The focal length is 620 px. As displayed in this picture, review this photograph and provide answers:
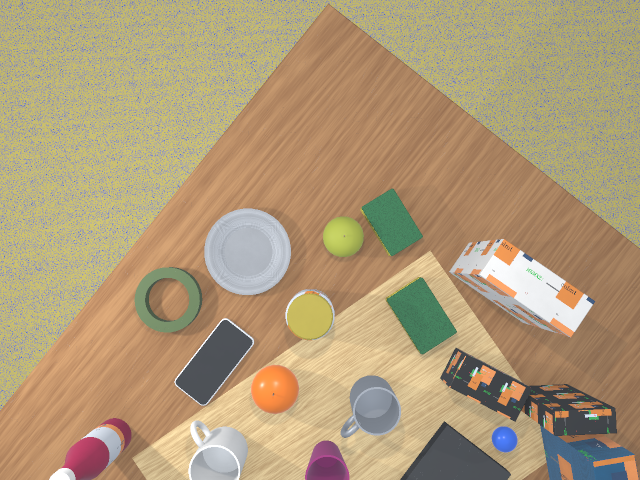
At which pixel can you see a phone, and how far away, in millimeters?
(214, 361), 1080 millimeters

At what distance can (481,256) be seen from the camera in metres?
0.948

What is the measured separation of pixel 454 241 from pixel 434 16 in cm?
92.9

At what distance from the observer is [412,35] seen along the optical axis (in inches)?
69.45

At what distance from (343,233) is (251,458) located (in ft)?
1.398

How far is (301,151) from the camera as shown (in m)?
1.101

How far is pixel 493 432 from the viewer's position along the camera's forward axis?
1.068 meters

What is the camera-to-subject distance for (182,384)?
1.079 meters

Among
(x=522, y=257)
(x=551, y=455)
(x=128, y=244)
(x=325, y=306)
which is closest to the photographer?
(x=522, y=257)

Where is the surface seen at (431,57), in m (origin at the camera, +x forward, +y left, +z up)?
(1.762, -0.317, 0.518)

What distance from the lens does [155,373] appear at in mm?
1087

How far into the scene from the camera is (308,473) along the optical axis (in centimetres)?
99.1

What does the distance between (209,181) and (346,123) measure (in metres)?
0.264

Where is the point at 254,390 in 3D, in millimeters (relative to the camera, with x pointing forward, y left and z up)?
(1026, 108, -249)

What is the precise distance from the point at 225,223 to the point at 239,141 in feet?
0.488

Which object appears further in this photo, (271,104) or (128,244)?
(128,244)

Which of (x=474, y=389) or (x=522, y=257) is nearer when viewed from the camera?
(x=522, y=257)

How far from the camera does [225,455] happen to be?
107.9 centimetres

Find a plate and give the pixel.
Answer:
[247, 251]
